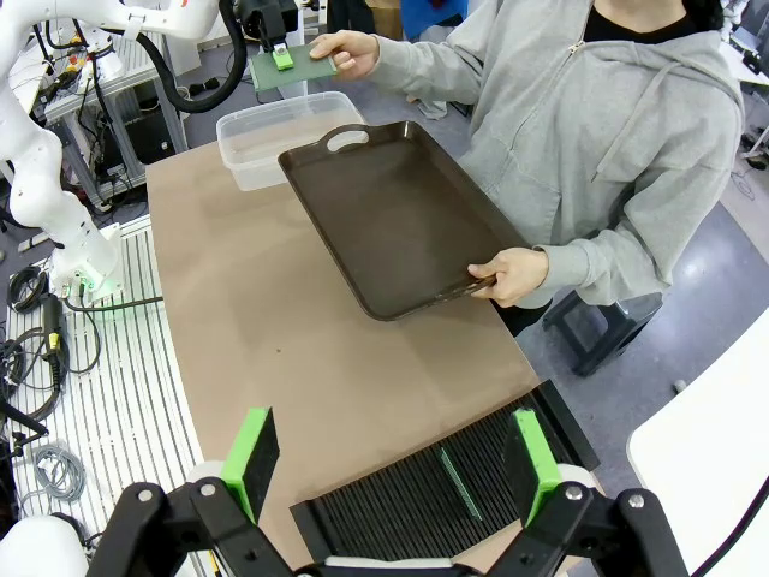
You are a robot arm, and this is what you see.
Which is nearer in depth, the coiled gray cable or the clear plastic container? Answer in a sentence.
Weighing the coiled gray cable against the clear plastic container for camera distance, the nearer is the coiled gray cable.
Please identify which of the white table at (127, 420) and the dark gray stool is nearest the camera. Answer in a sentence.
Out of the white table at (127, 420) and the dark gray stool, closest to the camera is the white table.
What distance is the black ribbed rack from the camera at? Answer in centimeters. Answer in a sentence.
The depth at the black ribbed rack is 61.0 centimeters.
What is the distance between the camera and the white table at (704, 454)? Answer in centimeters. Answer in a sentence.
Seen from the camera, the white table at (704, 454) lies at a depth of 67.5 centimeters.
